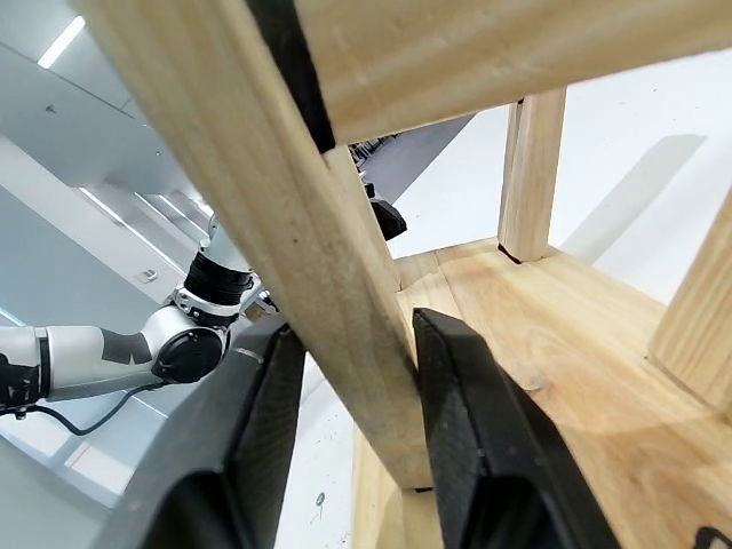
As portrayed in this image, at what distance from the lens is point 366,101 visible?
0.062m

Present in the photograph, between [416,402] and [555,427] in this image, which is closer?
[555,427]

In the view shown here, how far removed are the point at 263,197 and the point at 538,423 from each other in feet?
0.209

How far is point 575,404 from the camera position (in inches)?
5.09

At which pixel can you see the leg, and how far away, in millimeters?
(264, 195), 64 millimeters

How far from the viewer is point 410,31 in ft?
0.183

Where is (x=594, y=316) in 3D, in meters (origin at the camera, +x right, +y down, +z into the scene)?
(0.113, 0.011, 0.171)

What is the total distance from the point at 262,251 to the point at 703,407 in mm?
151

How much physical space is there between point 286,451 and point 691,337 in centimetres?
13.9

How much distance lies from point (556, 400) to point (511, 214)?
0.478ft

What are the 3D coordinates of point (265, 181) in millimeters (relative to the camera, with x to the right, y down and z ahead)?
(-18, -21, 63)

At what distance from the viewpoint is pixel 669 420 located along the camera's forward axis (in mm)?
116

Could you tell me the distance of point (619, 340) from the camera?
5.94 inches

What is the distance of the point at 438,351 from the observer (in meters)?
0.077

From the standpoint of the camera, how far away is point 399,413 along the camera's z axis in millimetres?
99

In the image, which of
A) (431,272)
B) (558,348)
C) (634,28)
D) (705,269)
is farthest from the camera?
(431,272)

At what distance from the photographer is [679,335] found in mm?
124

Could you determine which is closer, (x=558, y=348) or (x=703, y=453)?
(x=703, y=453)
